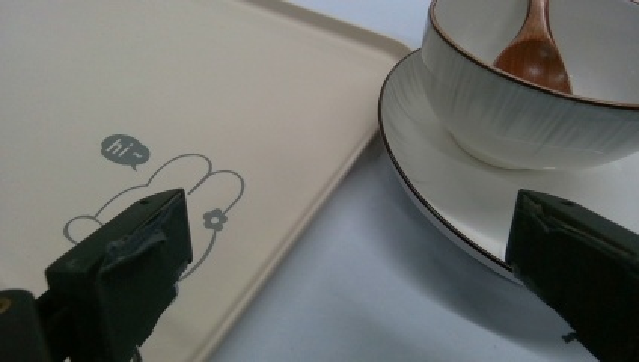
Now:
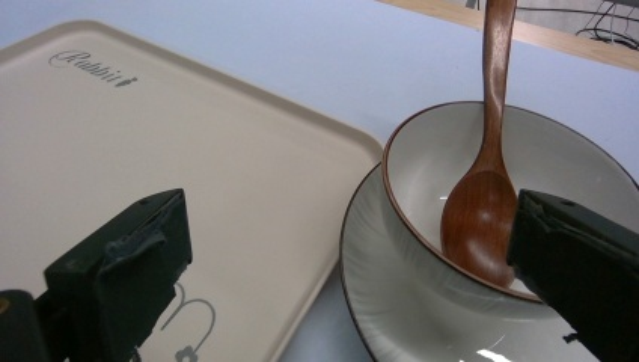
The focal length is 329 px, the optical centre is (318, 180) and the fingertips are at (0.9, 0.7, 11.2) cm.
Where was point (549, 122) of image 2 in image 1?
out of view
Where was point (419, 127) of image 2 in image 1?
out of view
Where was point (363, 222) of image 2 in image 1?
[398, 105]
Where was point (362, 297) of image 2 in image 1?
[406, 167]
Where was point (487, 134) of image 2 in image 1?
[533, 4]
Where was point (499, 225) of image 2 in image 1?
[547, 79]
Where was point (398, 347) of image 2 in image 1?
[444, 213]
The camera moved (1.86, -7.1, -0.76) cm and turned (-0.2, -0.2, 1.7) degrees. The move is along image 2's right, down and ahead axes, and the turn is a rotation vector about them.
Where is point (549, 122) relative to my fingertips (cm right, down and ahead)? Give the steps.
In image 1: out of view, so can't triangulate
Estimated depth ≈ 17.6 cm
Right of the camera = (x − centre x) × depth / focal length = (549 − 318) × 17.6 / 329 = 12.4 cm
Down from the camera = (y − centre y) × depth / focal length = (122 − 180) × 17.6 / 329 = -3.1 cm
From the fingertips = (right, down, depth) − fingertips = (12.4, -3.1, 17.6) − (0.9, 0.7, 11.2) = (11.5, -3.8, 6.4) cm
Between the fingers? no
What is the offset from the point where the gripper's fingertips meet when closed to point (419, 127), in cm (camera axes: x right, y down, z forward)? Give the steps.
In image 1: out of view, so can't triangulate
Estimated depth ≈ 18.2 cm
Right of the camera = (x − centre x) × depth / focal length = (419 − 318) × 18.2 / 329 = 5.6 cm
Down from the camera = (y − centre y) × depth / focal length = (127 − 180) × 18.2 / 329 = -2.9 cm
From the fingertips = (right, down, depth) − fingertips = (5.6, -2.9, 18.2) − (0.9, 0.7, 11.2) = (4.7, -3.6, 7.0) cm
Between the fingers? no
